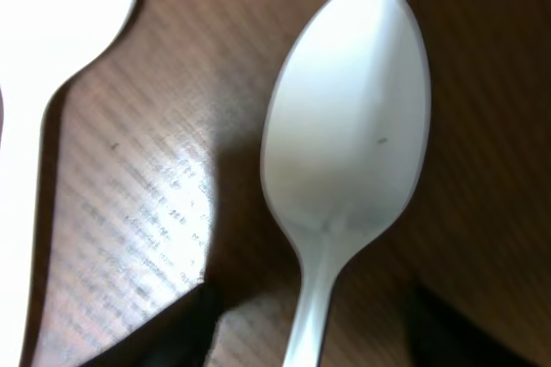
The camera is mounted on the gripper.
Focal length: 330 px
Input: To slide the white handle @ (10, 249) toward the centre of the photo, which side of it should I push, right or left?
Output: left
Input: After a horizontal flip (left swapped with right), which half of the image would the white handle be in, left or right?
Output: right
